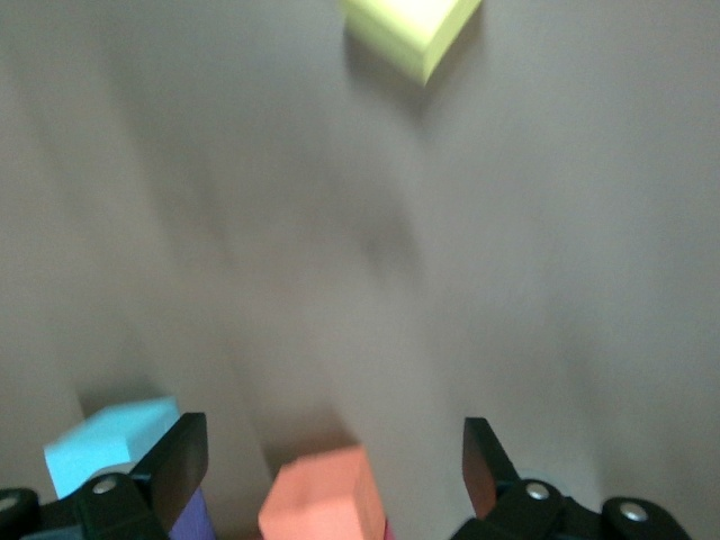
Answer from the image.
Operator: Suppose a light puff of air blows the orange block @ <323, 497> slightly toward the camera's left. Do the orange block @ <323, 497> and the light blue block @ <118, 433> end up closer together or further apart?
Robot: Closer together.
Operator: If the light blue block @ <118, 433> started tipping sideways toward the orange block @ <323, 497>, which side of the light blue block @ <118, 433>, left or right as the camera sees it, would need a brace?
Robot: Right.
